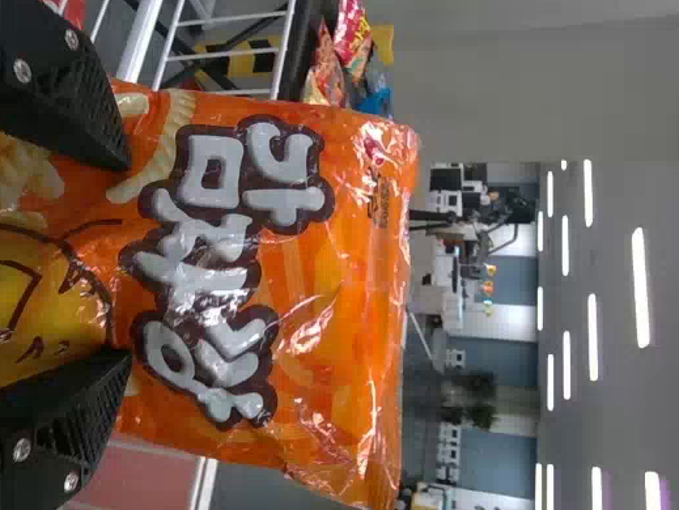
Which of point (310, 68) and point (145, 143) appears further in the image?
point (310, 68)

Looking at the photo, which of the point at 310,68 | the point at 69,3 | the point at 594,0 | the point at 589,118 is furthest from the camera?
the point at 589,118

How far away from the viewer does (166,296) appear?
15.6cm

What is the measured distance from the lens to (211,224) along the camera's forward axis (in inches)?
6.35

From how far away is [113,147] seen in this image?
148 mm

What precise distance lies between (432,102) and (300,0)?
3.423 ft

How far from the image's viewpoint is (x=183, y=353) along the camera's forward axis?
6.20 inches

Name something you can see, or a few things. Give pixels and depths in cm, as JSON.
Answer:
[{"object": "orange bag", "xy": [325, 298], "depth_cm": 16.9}]

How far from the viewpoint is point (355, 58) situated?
1315 millimetres

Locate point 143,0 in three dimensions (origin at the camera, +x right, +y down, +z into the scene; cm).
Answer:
(-12.4, -16.1, 31.8)

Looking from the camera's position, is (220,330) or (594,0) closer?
(220,330)

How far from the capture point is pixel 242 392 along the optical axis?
0.527 ft

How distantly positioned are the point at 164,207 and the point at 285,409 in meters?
0.075

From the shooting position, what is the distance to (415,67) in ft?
6.204

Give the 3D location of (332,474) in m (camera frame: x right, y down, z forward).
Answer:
(-0.002, 0.073, 0.171)

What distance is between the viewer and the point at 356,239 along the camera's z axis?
17.8 cm

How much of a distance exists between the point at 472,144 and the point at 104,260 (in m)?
2.181

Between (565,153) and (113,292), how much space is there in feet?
7.419
